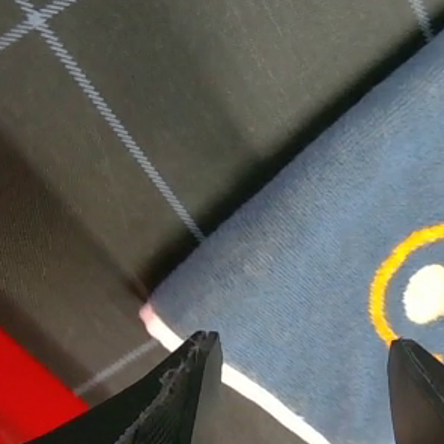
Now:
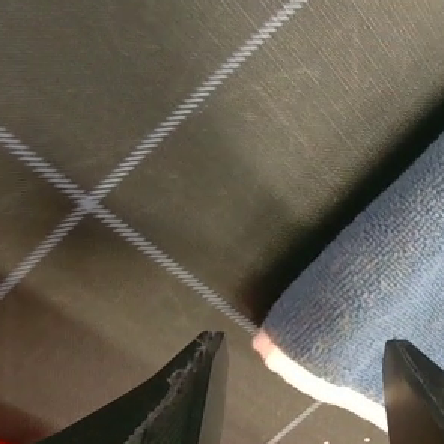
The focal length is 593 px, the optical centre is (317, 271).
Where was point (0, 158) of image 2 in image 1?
out of view
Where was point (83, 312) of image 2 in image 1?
[11, 129]
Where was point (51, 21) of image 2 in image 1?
out of view
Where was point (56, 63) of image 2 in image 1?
out of view
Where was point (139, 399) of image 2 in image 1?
on the gripper
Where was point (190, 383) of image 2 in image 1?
on the gripper
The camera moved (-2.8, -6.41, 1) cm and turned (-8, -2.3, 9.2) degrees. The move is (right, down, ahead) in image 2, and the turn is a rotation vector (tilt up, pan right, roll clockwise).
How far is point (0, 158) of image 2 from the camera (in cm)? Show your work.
In image 1: out of view, so can't triangulate
Estimated depth ~ 13.7 cm
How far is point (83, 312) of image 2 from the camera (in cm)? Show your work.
In image 1: (11, 129)
Lens distortion: small
Corrected for the turn = (11, 129) rotated by (8, 2.3, -9.2) degrees = (4, 93)
Parallax in y = 93 - 312 = -219 px
Pixels from centre = 93 - 271 = -178 px
Depth = (focal length * move down - pixels from centre * move ahead) / parallax = (593 * (-6.41) - (-178) * 1) / (-219) = (-3801.13 - (-178)) / (-219) = -3623.13 / (-219) = 16.5 cm
